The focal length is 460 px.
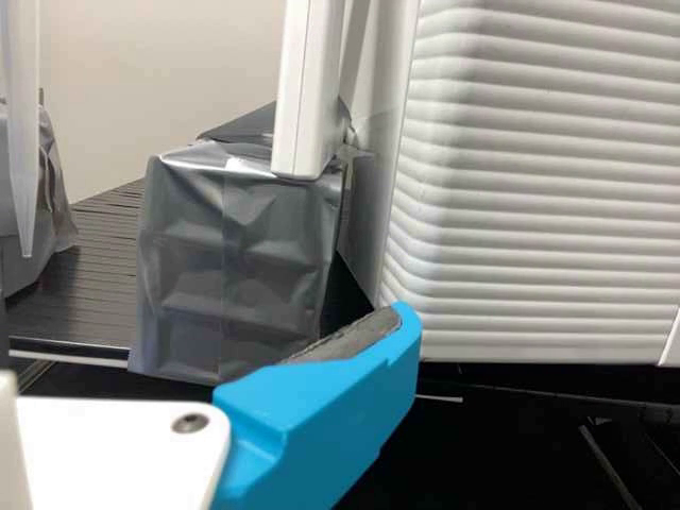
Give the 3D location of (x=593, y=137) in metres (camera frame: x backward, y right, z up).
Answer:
(-0.174, 0.094, 0.044)

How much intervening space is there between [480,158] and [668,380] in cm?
20.8

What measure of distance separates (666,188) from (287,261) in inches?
6.14

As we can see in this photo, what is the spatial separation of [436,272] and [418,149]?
50mm

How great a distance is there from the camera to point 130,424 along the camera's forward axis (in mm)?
63

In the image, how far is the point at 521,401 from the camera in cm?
26.3

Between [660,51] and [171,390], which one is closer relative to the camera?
[660,51]

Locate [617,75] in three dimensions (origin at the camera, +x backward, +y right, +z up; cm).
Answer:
(-16.7, 9.9, 6.4)

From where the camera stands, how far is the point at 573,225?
0.606 ft

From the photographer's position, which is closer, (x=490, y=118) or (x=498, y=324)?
(x=490, y=118)

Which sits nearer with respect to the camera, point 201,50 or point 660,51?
point 660,51

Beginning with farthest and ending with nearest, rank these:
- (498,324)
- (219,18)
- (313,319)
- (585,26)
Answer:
(219,18), (313,319), (498,324), (585,26)

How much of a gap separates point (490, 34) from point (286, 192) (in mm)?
96

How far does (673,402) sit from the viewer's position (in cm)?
26.4

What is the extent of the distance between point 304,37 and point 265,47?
0.653m

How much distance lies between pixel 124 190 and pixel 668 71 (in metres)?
0.575

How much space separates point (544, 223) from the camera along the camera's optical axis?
0.601ft

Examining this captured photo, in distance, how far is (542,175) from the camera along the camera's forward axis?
0.581 feet

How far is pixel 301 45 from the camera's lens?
0.595 feet

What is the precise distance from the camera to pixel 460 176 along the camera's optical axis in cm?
17.4

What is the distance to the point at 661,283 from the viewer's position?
0.652 feet

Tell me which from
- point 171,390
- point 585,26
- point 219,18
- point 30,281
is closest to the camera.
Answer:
point 585,26

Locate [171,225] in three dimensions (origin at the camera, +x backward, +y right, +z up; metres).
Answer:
(-0.205, -0.074, 0.013)
